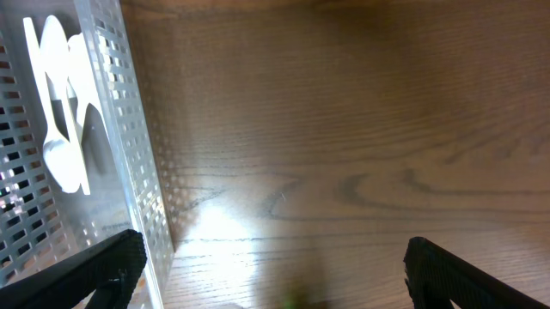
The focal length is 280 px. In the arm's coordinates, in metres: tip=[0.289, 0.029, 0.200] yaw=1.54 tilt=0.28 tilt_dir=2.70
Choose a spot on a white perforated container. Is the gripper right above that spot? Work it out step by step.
White perforated container: pixel (56, 222)
Where the gripper would land: (250, 152)
Error right in the image ≈ -0.202 m
Error up in the image ≈ -0.070 m
Image right, in the arm's axes = (cos(yaw), sin(yaw)) = (cos(1.54), sin(1.54)) = (0.031, 1.000)
Image up, in the arm's axes = (-sin(yaw), cos(yaw)) = (-1.000, 0.031)
Move = error right × image right + error up × image up = -0.202 × (0.031, 1.000) + (-0.070) × (-1.000, 0.031) = (0.064, -0.204) m
Target = tip + move = (0.289, 0.029) + (0.064, -0.204) = (0.353, -0.175) m
Distance to move = √(0.064² + (-0.204)²) = 0.214 m
Lined up (within 0.02 m)? 0.214 ≥ 0.02, so no
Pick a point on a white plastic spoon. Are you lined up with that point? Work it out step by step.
White plastic spoon: pixel (58, 154)
Where the gripper would land: (250, 152)
Error right in the image ≈ -0.189 m
Error up in the image ≈ 0.002 m
Image right, in the arm's axes = (cos(yaw), sin(yaw)) = (cos(1.54), sin(1.54)) = (0.031, 1.000)
Image up, in the arm's axes = (-sin(yaw), cos(yaw)) = (-1.000, 0.031)
Move = error right × image right + error up × image up = -0.189 × (0.031, 1.000) + 0.002 × (-1.000, 0.031) = (-0.008, -0.189) m
Target = tip + move = (0.289, 0.029) + (-0.008, -0.189) = (0.281, -0.160) m
Distance to move = √((-0.008)² + (-0.189)²) = 0.189 m
Lined up (within 0.02 m)? 0.189 ≥ 0.02, so no
